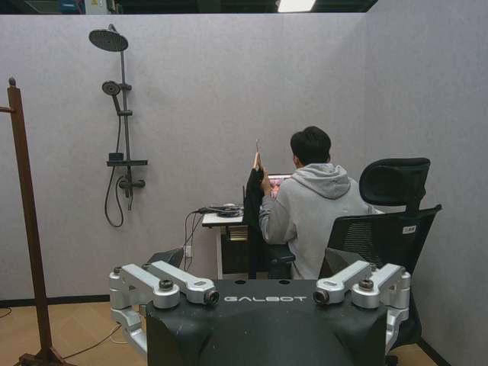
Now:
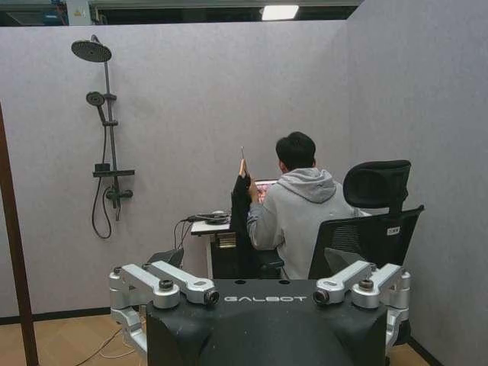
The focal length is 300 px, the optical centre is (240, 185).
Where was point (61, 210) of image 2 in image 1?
[75, 197]
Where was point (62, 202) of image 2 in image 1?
[77, 190]
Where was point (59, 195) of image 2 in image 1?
[74, 183]
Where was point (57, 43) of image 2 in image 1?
[74, 32]
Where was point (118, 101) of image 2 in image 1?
[133, 91]
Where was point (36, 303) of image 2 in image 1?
[50, 287]
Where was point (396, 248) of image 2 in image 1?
[411, 247]
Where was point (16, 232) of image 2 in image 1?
[33, 218]
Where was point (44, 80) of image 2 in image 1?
[61, 69]
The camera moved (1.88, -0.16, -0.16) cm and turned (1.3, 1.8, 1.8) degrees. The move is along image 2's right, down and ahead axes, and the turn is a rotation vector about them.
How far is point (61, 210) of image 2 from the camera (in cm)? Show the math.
Match in image 1: (75, 197)
Lens distortion: small
Without the rotation = (75, 197) rotated by (-1.3, -1.8, -1.8) degrees = (63, 210)
Parallax in x = 63 - 61 = 2 px, too small to triangulate
Estimated depth ≈ 225.4 cm
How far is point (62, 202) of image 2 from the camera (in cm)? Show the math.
Match in image 1: (77, 190)
Lens distortion: small
Without the rotation = (77, 190) rotated by (-1.3, -1.8, -1.8) degrees = (65, 202)
Parallax in x = 65 - 62 = 3 px, too small to triangulate
Estimated depth ≈ 224.9 cm
